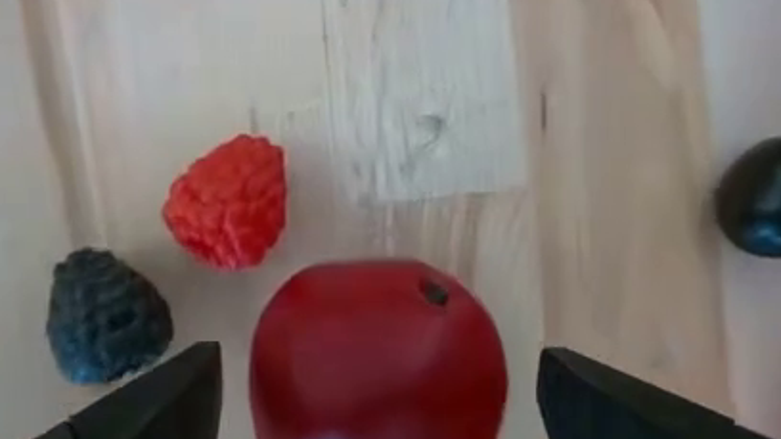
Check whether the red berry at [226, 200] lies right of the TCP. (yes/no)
no
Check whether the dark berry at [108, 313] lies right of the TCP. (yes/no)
no
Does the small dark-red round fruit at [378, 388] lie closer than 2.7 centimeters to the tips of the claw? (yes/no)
yes
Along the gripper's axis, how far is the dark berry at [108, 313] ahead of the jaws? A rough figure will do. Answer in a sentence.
Depth-wise, along the approach, the dark berry at [108, 313] lies in front of the fingers by 1 centimeter.
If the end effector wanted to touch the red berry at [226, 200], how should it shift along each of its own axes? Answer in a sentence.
The TCP reaches the red berry at [226, 200] after a tool-frame translation of 2.9 centimeters left, 2.7 centimeters up and 1.6 centimeters forward.
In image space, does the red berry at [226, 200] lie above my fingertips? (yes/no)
Yes.
